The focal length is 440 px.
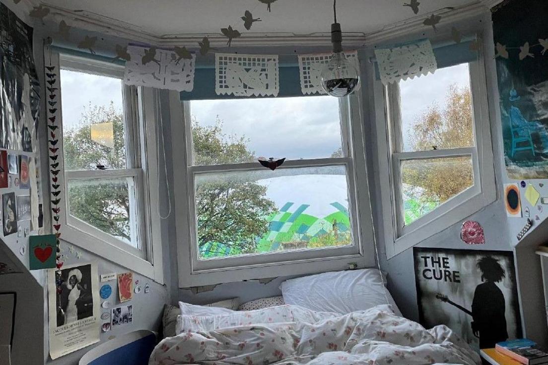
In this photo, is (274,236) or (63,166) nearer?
(63,166)

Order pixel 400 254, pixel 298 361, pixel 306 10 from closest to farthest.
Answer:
pixel 298 361 < pixel 306 10 < pixel 400 254

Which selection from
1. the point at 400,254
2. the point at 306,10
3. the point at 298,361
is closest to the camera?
the point at 298,361

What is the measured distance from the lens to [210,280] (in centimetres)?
280

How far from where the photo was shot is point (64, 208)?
2.23m

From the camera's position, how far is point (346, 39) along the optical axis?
2.91 m

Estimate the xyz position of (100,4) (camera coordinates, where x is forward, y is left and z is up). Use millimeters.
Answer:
(2225, 882, 905)

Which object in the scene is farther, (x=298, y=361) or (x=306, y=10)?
(x=306, y=10)

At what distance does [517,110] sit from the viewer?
2.28 metres

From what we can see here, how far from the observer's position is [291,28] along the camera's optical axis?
273cm

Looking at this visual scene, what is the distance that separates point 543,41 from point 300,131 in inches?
57.8

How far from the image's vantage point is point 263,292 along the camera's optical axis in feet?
9.41

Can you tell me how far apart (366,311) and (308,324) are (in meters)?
0.36

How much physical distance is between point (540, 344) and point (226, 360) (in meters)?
1.67

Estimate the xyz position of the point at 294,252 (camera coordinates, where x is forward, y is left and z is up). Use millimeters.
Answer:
(2977, -137, -475)

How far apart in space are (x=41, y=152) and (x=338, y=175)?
72.0 inches

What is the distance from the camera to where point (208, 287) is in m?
2.81

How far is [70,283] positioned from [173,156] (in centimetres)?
96

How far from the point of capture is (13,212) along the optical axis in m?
1.85

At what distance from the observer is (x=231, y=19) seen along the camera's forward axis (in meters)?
2.50

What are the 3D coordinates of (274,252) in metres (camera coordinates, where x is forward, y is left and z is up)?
(2.96, -0.01, -0.47)

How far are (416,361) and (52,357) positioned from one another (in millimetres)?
1682
